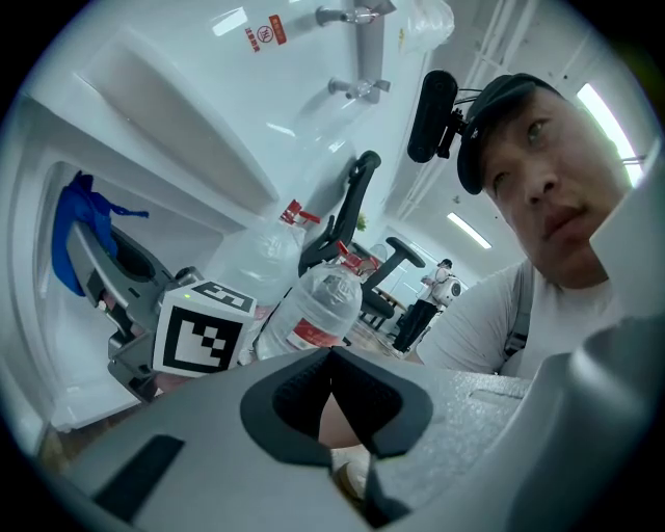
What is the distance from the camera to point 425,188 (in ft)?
8.70

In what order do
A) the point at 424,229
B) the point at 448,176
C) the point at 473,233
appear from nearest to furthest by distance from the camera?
the point at 448,176, the point at 473,233, the point at 424,229

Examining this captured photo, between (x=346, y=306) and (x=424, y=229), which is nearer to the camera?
(x=346, y=306)

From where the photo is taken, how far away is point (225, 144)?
7.9 cm

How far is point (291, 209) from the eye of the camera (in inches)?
15.67

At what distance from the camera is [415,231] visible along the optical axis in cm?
387.2

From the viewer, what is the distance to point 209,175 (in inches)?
3.92

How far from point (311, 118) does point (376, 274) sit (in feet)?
2.06

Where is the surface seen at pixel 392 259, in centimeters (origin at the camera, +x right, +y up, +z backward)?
(28.0, 2.6, -70.9)

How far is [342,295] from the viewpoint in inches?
18.75

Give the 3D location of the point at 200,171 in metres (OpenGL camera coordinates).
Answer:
(-0.106, 0.075, -0.093)

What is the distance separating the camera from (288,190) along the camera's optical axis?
0.22m

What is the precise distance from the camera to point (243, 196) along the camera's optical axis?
0.14 metres

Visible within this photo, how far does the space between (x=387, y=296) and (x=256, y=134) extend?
12.758 feet

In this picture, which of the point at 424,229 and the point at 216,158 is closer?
the point at 216,158

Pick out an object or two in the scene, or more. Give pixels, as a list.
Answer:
- cloth [60, 243]

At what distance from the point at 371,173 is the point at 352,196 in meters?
0.16

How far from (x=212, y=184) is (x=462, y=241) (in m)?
4.89
